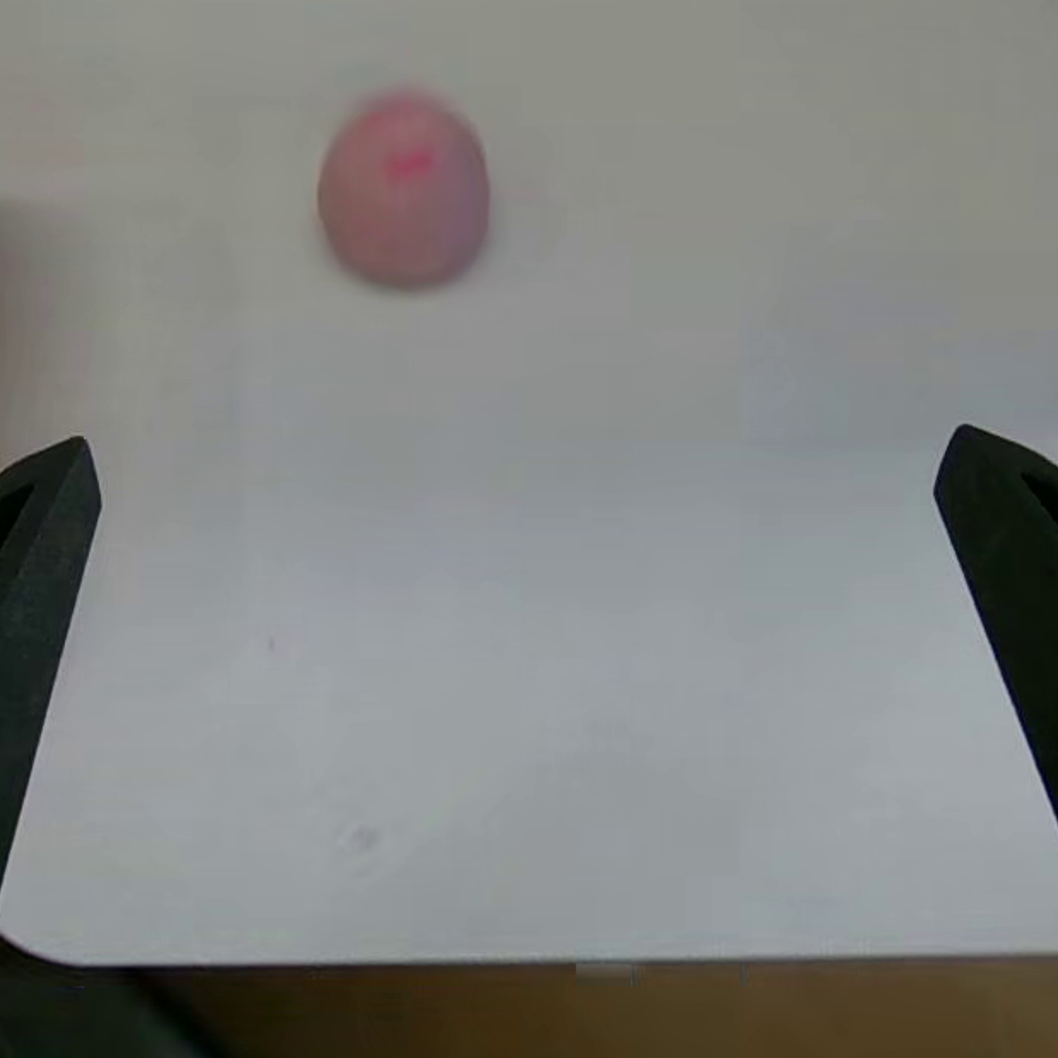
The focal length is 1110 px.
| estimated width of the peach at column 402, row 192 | 59 millimeters |
